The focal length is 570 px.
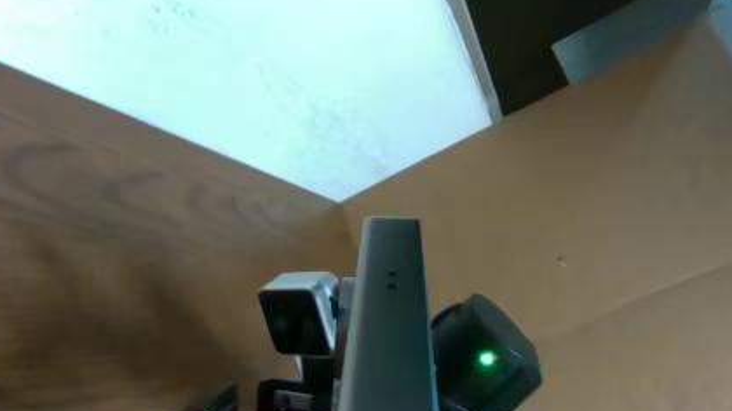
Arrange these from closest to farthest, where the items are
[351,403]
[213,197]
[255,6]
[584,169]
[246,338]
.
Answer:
[351,403] → [255,6] → [246,338] → [213,197] → [584,169]

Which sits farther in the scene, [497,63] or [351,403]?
[497,63]

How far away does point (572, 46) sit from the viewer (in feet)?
3.409

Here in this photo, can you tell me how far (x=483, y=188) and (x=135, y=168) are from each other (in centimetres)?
67.0

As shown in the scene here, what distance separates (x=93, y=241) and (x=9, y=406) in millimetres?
169

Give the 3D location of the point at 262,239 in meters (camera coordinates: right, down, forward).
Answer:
(-0.146, 0.049, 0.804)

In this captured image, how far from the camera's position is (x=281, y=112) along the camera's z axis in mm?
755

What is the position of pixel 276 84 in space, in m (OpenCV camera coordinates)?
(-0.106, -0.143, 0.687)

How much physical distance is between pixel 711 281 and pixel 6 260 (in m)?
0.963

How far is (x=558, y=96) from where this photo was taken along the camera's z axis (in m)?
1.054

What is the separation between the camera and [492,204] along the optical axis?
1.067m

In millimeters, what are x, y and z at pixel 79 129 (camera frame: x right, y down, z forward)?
(-270, -71, 543)

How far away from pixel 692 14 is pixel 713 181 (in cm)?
29.9

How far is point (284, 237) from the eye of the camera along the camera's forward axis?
0.880m

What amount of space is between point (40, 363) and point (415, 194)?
2.718ft

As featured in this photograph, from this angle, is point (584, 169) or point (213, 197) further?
point (584, 169)

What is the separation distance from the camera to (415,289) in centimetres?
9.6

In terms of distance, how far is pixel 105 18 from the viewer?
490 millimetres

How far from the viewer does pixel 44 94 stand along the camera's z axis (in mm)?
519

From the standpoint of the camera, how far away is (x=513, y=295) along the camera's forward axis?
3.345 ft

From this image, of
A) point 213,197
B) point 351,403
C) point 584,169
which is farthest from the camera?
point 584,169

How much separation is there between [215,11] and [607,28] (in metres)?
0.774

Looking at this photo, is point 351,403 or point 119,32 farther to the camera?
point 119,32
